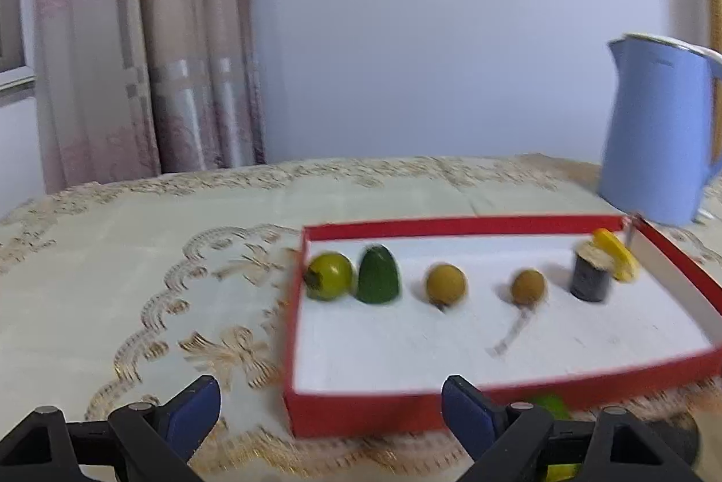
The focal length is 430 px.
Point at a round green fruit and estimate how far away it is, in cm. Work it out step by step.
Location: (330, 276)
Edges: (328, 252), (328, 300)
Apparent size = 300 - 252 = 48 px
Real size ~ 3.4 cm
Distance from the camera = focal length * real size / apparent size = 430 * 3.4 / 48 = 30.5 cm
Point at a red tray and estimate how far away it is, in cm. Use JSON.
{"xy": [353, 414], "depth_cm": 19.2}
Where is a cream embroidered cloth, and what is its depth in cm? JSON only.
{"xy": [78, 300], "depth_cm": 32.9}
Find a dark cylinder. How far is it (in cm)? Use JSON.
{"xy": [589, 276], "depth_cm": 28.0}
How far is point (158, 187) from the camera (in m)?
0.579
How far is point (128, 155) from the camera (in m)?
0.801
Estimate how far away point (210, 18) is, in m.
0.927
